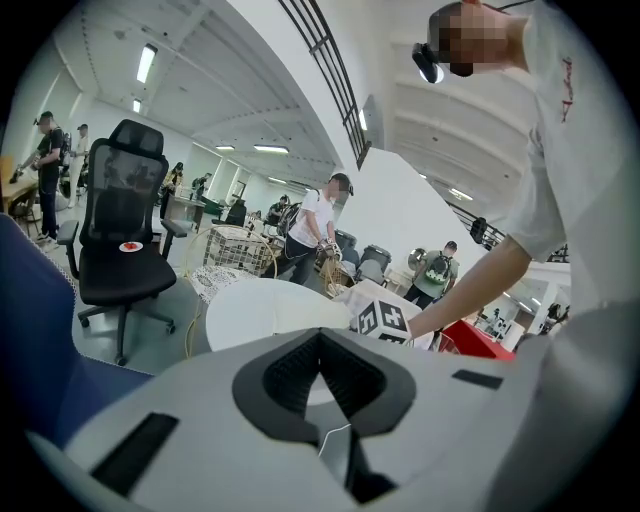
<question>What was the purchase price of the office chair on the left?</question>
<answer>The photo cannot show that.</answer>
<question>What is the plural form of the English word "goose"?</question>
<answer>The plural is "geese".</answer>
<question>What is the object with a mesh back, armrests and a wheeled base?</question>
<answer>It is an office chair.</answer>
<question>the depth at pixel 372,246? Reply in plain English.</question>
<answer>Estimated at 3.08 m.</answer>
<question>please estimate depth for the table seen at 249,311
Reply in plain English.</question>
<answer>Somewhere near 0.40 m.</answer>
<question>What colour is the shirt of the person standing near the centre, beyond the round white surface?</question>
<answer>It is white.</answer>
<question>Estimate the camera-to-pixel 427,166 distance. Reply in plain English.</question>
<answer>Its depth is about 5.63 m.</answer>
